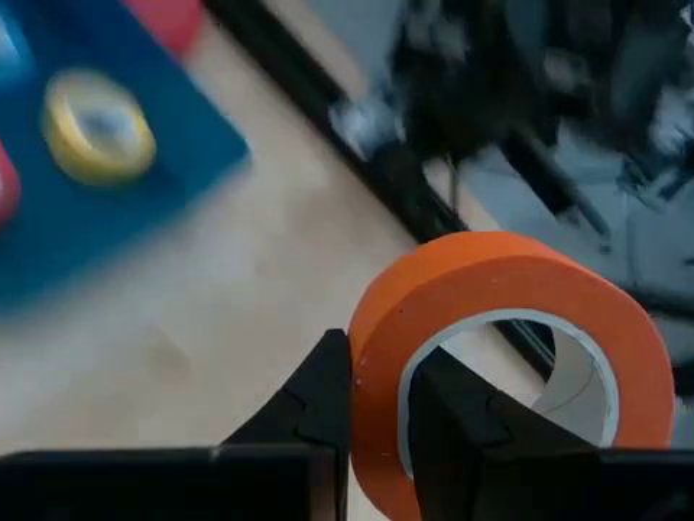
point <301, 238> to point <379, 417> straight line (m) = 0.33
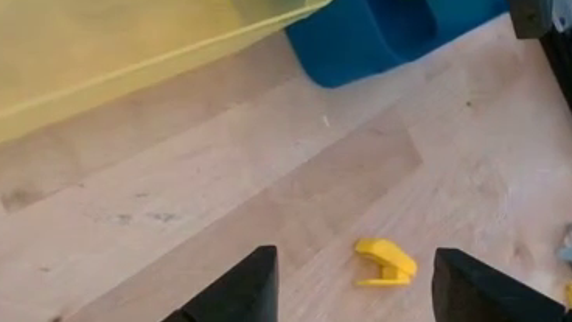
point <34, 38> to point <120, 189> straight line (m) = 0.07
